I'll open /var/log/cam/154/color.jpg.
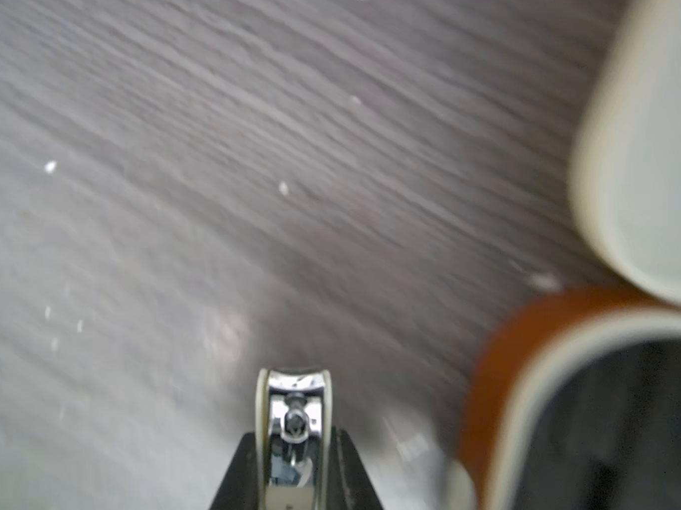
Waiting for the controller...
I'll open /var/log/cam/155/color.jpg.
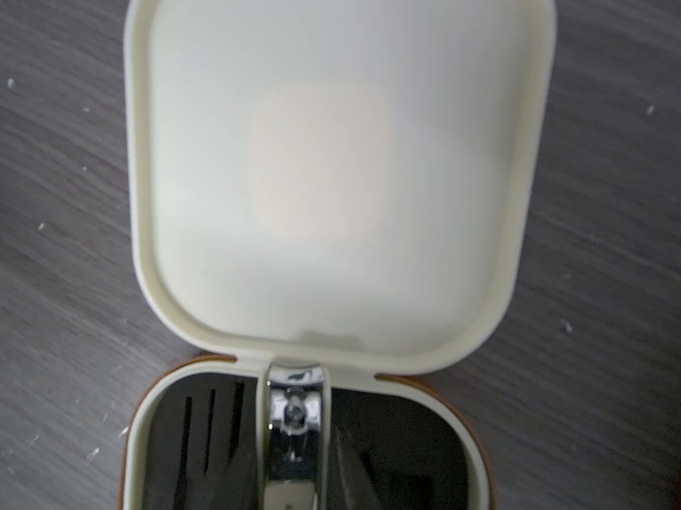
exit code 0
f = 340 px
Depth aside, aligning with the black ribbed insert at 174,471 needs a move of 0.045 m left and 0.025 m down.
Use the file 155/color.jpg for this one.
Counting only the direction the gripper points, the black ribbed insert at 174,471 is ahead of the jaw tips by 0.009 m.
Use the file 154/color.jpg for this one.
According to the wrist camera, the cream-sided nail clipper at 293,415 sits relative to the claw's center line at 0.024 m up.
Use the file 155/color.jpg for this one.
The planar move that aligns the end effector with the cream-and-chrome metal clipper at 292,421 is 0.003 m left and 0.021 m up.
